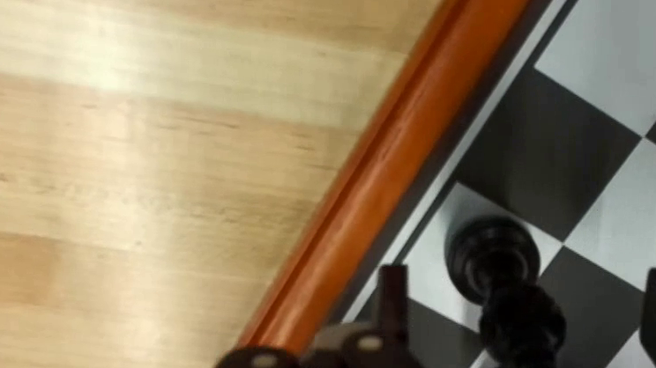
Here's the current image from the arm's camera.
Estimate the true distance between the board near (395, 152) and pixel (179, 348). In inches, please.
Approximately 4.2 in.
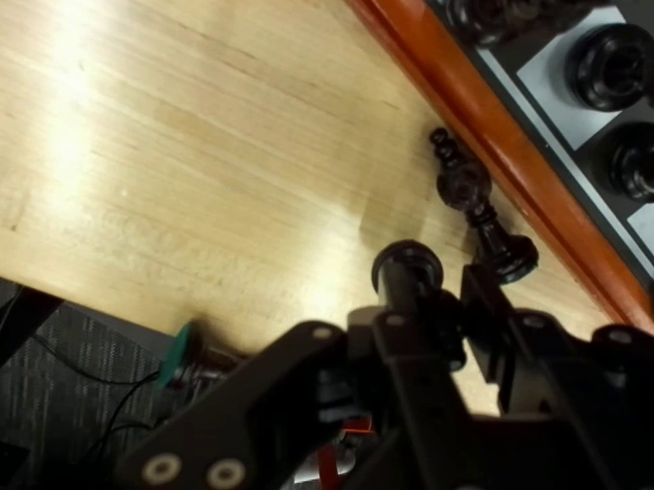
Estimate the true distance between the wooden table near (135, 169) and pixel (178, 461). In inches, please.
Approximately 6.0 in.
